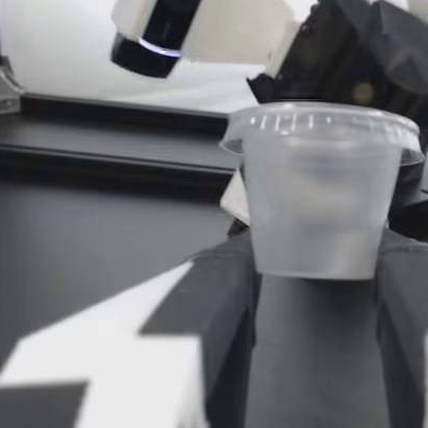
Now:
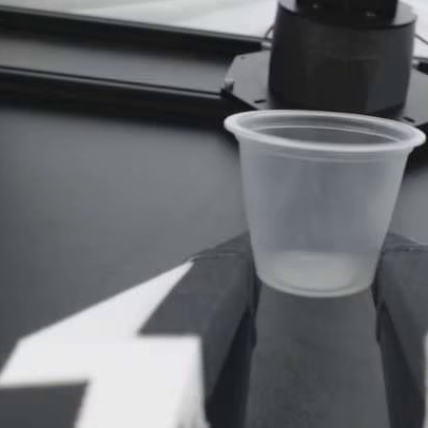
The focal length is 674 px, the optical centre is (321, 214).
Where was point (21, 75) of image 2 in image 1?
[57, 155]
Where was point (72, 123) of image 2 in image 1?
[103, 199]
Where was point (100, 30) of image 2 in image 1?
[131, 115]
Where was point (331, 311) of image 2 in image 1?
[354, 371]
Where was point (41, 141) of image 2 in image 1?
[74, 215]
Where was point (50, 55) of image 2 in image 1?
[83, 138]
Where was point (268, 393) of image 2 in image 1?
out of view
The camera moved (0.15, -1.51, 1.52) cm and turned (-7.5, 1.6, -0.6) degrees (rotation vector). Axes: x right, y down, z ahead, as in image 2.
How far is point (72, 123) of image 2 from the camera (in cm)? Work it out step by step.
In image 1: (103, 199)
Lens distortion: small
Without the rotation = (103, 199) rotated by (7.5, -1.6, 0.6) degrees = (80, 107)
Shift in y = 107 - 123 = -16 px
Pixels from centre = 107 - 214 = -107 px
Depth = (focal length * move down - pixels from centre * move ahead) / shift = (674 * (-1.51) - (-107) * 1.52) / (-16) = (-1017.74 - (-162.64)) / (-16) = -855.1 / (-16) = 53.4 cm
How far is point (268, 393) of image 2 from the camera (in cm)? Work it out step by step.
In image 1: out of view, so can't triangulate
Estimated depth ~ 32.1 cm
